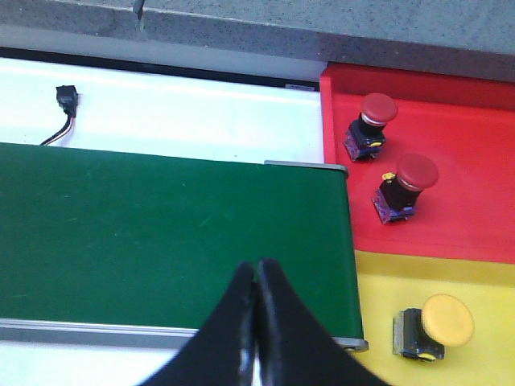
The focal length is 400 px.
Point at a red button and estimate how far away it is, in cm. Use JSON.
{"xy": [378, 106], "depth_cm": 40.0}
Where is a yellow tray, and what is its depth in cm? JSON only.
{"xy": [396, 281], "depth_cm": 38.0}
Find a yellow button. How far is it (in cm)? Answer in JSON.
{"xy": [447, 322], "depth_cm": 28.9}
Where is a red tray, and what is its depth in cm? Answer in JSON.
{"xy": [456, 121], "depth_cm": 50.3}
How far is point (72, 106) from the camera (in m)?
0.456
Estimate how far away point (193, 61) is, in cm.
49.9
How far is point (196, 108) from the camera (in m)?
0.482
